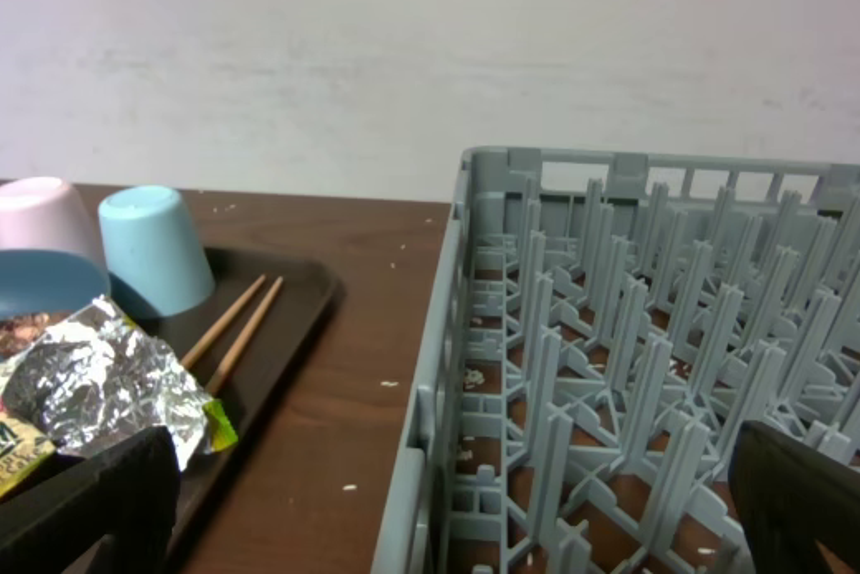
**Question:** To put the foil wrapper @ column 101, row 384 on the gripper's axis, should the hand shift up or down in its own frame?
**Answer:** Down

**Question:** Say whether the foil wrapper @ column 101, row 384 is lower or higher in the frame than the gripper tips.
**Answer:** Higher

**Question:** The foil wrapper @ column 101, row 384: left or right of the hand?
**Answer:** Left

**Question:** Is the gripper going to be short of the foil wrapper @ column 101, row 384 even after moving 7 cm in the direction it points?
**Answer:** Yep

